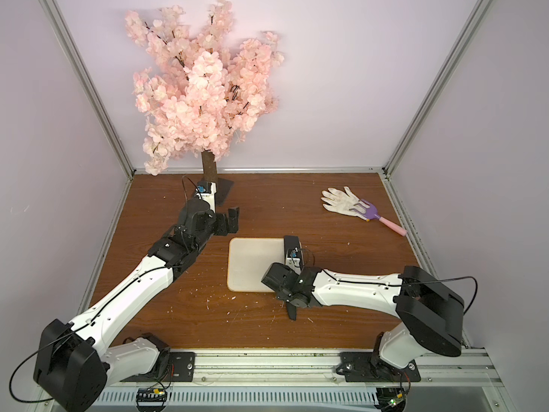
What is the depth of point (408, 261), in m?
0.958
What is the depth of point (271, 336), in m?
0.801
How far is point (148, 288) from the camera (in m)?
0.499
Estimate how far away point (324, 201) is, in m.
1.119
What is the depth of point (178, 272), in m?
0.566
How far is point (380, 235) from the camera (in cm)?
102.4
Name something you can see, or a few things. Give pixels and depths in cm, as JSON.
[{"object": "white work glove", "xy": [335, 200], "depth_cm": 112.3}, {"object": "purple pink toy rake", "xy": [371, 214], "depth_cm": 106.5}, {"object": "pink cherry blossom tree", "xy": [187, 111], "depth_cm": 63.3}]
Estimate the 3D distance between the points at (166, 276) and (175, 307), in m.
0.397
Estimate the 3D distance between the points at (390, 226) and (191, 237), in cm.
80.3
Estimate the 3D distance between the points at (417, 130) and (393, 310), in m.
0.851
